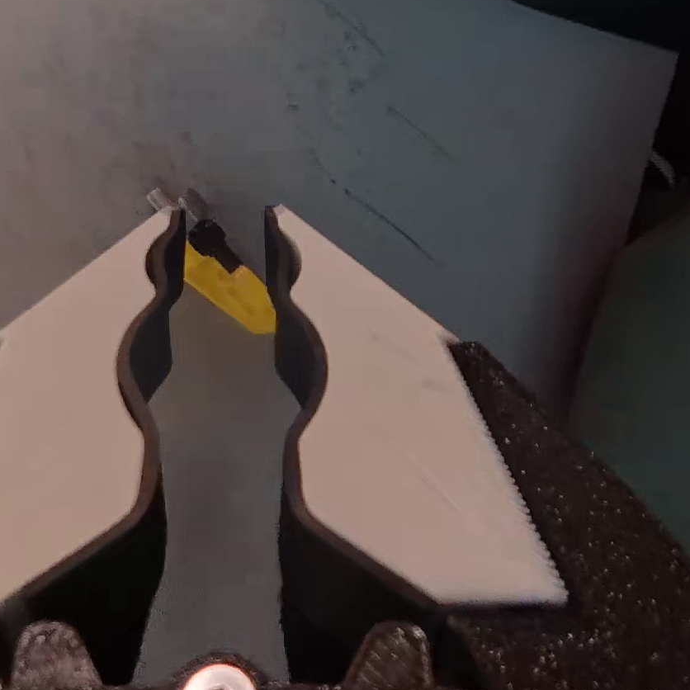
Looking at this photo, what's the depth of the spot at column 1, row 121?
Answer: 16.3 cm.
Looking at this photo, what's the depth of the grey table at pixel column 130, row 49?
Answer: 18.4 cm.
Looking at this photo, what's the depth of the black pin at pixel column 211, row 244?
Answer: 17.9 cm.
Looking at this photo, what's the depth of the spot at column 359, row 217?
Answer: 21.5 cm.
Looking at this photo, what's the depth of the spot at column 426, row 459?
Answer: 8.3 cm.
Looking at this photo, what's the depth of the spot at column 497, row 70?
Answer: 25.2 cm.
